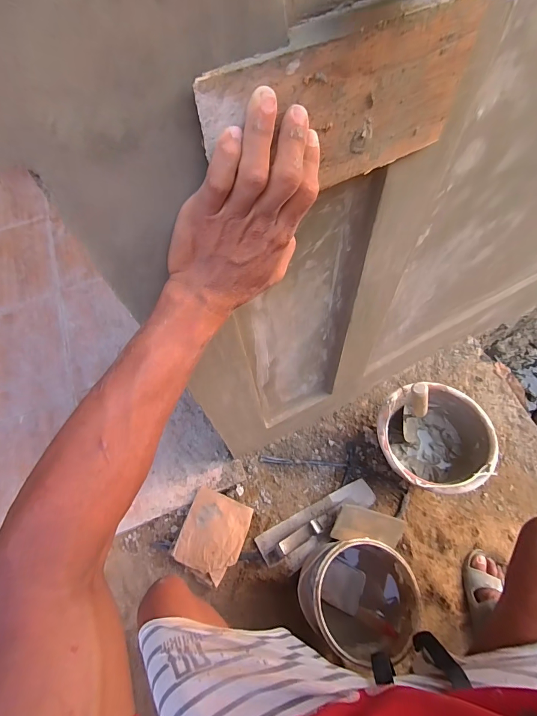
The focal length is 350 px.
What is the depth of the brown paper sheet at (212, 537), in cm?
79.3
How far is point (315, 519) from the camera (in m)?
0.768
